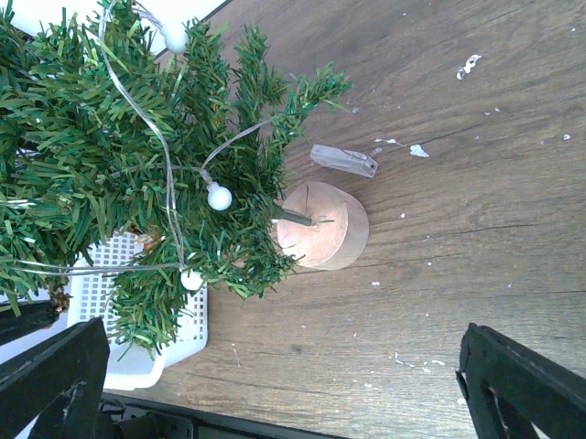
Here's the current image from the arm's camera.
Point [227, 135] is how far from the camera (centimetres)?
about 25.4 cm
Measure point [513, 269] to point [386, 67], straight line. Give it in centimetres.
about 27.0 cm
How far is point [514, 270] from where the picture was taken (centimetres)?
about 31.0 cm
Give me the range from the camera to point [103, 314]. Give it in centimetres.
about 61.1 cm
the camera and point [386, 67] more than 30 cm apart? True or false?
true
